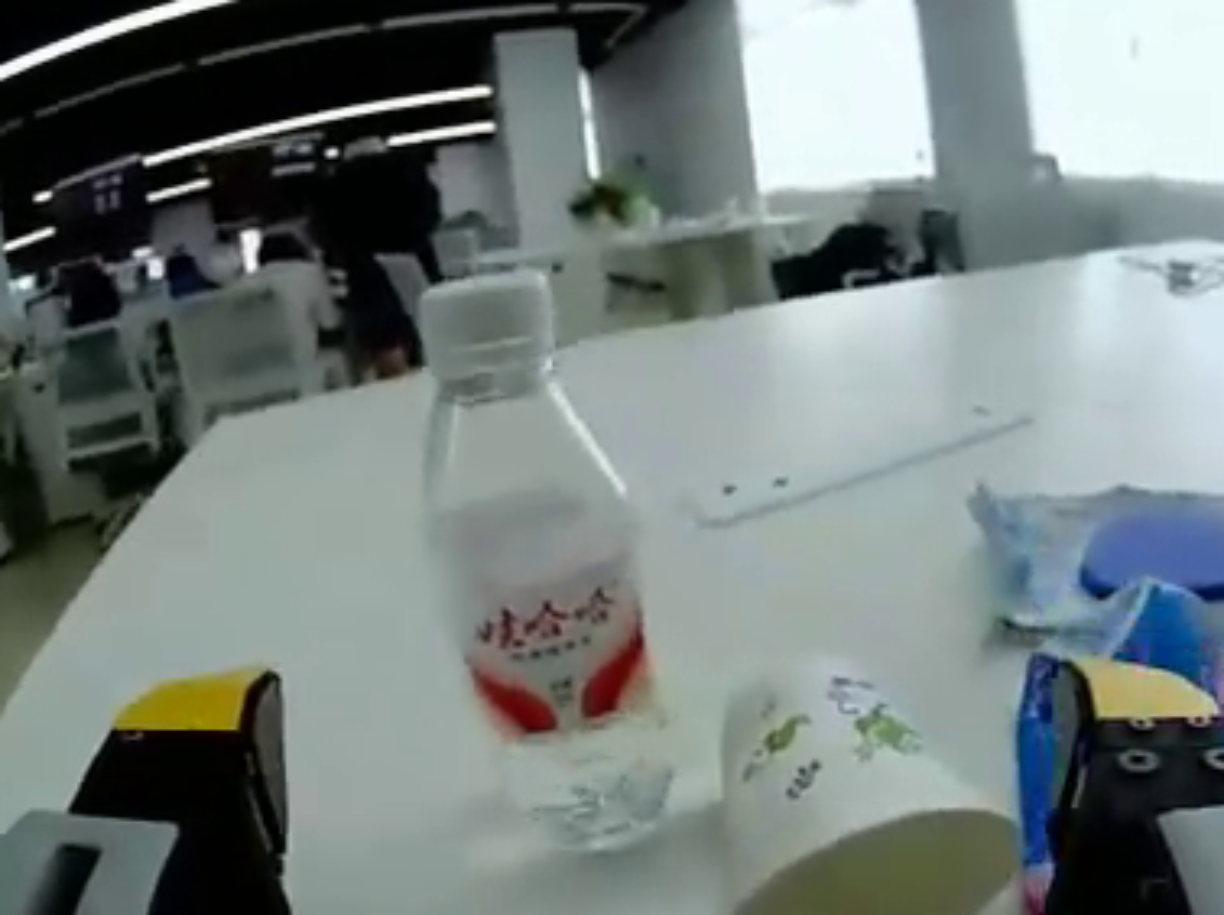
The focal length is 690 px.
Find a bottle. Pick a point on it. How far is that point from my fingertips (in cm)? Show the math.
Where the fingertips would meet: at (633, 650), depth ≈ 12.4 cm
Bottle: at (530, 520), depth ≈ 15.1 cm
Forward = object depth − fingertip depth = 15.1 − 12.4 = 2.7 cm
Right of the fingertips ≈ -2.3 cm
Down from the fingertips ≈ -2.0 cm
Distance = √(forward² + right² + down²) = √(2.7² + (-2.3)² + (-2.0)²) = 4.1 cm
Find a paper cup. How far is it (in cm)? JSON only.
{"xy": [861, 851], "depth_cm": 11.5}
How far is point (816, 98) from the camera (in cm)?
374.1
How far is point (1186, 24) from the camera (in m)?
1.62
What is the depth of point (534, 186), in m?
5.45
